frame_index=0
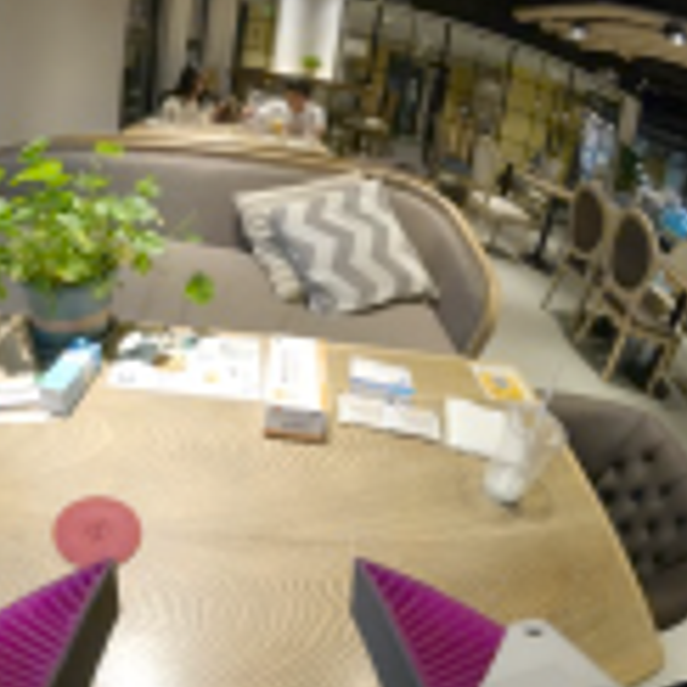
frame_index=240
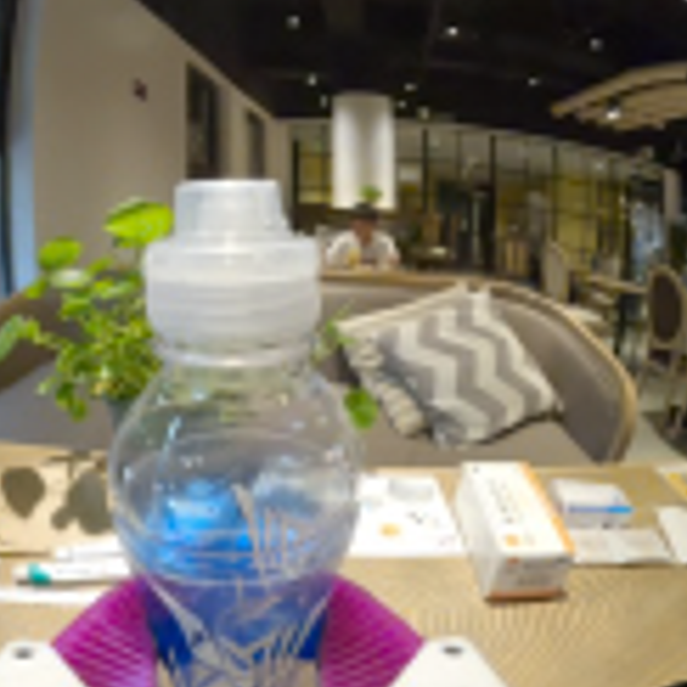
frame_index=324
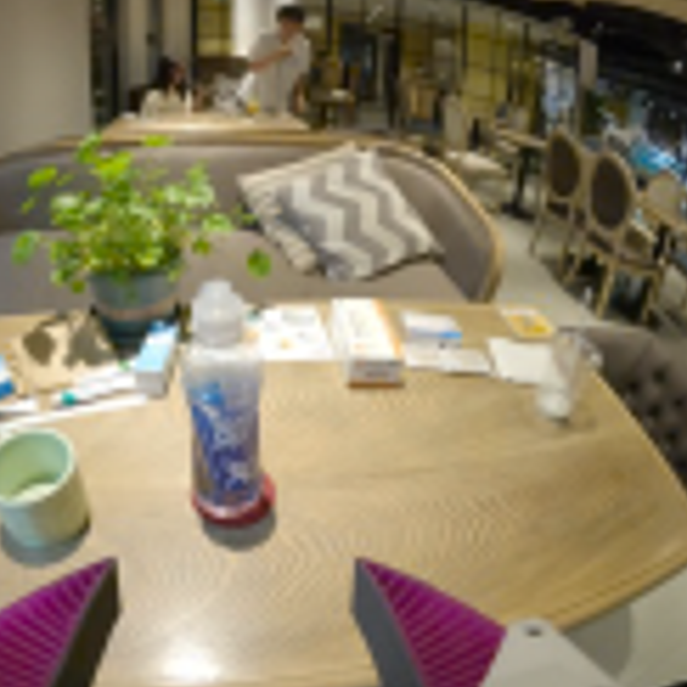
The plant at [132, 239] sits 59.6 centimetres from the camera.
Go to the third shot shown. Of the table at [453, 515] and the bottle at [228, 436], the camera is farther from the table.
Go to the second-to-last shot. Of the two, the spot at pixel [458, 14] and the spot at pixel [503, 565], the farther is the spot at pixel [458, 14].
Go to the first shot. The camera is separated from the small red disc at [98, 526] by 41.8 centimetres.
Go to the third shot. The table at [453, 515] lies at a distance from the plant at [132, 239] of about 52.3 centimetres.
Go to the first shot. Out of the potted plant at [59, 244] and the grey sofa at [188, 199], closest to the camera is the potted plant.
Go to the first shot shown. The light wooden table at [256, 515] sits 48.8 centimetres from the camera.
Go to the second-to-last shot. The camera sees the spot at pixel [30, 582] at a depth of 30.5 centimetres.
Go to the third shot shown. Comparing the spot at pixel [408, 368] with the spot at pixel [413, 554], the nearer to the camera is the spot at pixel [413, 554].
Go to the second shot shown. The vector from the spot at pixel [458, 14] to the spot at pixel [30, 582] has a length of 444.6 centimetres.
